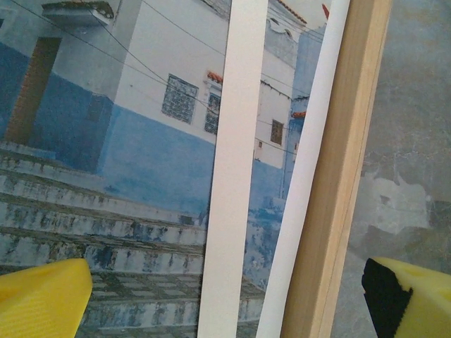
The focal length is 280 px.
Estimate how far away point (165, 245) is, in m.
0.14
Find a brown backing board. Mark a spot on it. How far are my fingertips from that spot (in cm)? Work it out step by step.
Where the fingertips would meet: at (225, 272), depth ≈ 9.4 cm
Brown backing board: at (321, 251), depth ≈ 16.6 cm
Forward = object depth − fingertip depth = 16.6 − 9.4 = 7.2 cm
Right of the fingertips ≈ 5.9 cm
Down from the fingertips ≈ 1.5 cm
Total distance = √(forward² + right² + down²) = √(7.2² + 5.9² + 1.5²) = 9.4 cm
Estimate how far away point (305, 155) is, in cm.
18.4
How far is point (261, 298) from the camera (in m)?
0.17
